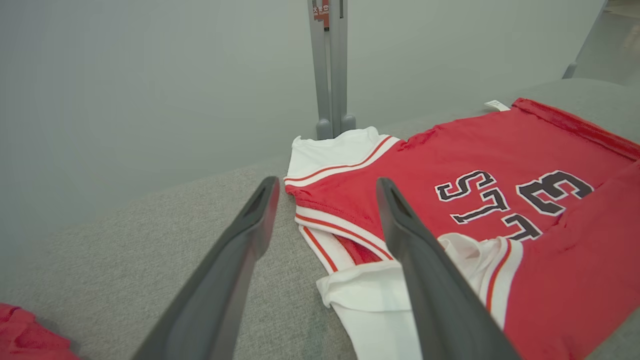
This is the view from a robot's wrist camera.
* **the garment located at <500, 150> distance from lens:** 289 mm
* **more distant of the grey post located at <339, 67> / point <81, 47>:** the grey post located at <339, 67>
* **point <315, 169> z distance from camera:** 279 mm
